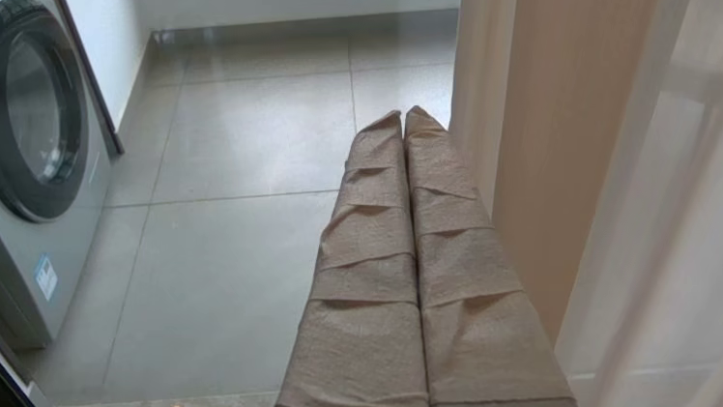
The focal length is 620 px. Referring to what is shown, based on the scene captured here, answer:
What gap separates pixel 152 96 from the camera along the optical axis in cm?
181.7

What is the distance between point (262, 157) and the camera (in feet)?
5.381

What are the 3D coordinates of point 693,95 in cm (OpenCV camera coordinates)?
(23.9, -7.8, 44.6)

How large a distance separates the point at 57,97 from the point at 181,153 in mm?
401

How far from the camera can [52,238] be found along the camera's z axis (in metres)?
1.272

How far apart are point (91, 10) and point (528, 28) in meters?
1.480

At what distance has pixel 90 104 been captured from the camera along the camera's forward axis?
58.30 inches

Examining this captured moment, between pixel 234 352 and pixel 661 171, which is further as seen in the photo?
pixel 234 352

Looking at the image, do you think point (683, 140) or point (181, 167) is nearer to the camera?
point (683, 140)

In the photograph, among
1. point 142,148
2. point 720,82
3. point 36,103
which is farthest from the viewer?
point 142,148

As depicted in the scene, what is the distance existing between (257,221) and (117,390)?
473mm

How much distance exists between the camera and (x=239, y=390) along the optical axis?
1247 millimetres

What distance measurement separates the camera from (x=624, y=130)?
1.445 feet

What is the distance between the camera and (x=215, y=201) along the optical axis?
154.9 centimetres

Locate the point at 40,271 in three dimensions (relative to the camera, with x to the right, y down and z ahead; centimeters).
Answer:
(-63.4, 13.3, 122.5)

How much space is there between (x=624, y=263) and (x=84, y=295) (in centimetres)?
121.2

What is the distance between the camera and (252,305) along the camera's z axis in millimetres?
1361

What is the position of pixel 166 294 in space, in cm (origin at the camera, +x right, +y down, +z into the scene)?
(-43.2, 20.2, 139.0)

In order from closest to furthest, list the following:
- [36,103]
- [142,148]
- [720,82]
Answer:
[720,82] → [36,103] → [142,148]

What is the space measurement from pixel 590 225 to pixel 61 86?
1.206 meters

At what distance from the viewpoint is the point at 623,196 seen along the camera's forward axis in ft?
1.634

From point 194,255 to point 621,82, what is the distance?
1203 mm

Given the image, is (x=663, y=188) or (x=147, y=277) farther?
(x=147, y=277)
